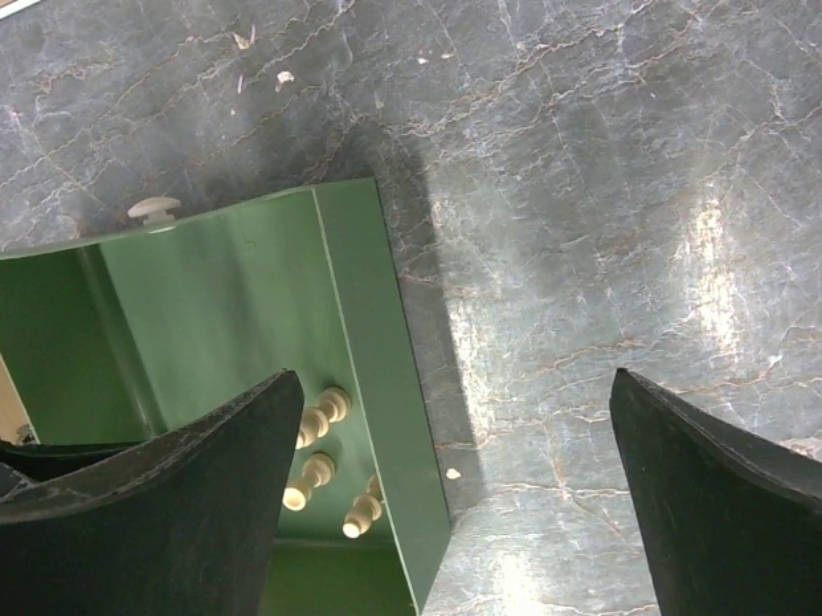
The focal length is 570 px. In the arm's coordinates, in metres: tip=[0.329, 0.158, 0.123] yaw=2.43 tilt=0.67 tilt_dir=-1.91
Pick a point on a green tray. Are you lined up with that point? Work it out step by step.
Green tray: at (147, 318)
Spot straight below the gripper: (526, 293)
Offset right in the picture ≈ -0.208 m
Offset up in the picture ≈ -0.025 m
Picture right, in the arm's axes = (cos(yaw), sin(yaw)) = (cos(2.43), sin(2.43)) = (-0.757, 0.653)
Picture up, in the arm's axes = (-sin(yaw), cos(yaw)) = (-0.653, -0.757)
Move = offset right * picture right + offset up * picture up = -0.208 * (-0.757, 0.653) + (-0.025) * (-0.653, -0.757) = (0.174, -0.117) m
Goal = tip + move = (0.329, 0.158) + (0.174, -0.117) = (0.503, 0.041) m
Length of the move = sqrt(0.174^2 + (-0.117)^2) = 0.210 m
Lined up (within 0.02 m)? 0.210 >= 0.02, so no
